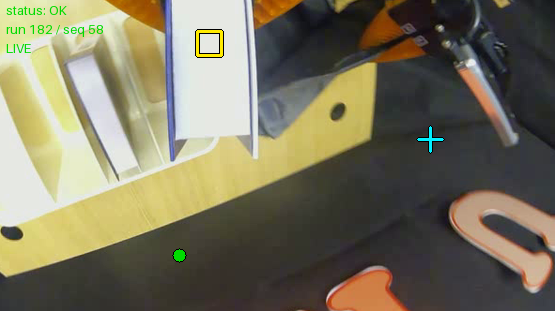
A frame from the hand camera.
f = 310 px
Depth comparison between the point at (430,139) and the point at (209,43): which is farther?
The point at (430,139).
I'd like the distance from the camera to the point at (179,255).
58.1cm.
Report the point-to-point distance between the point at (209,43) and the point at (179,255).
57.8cm.
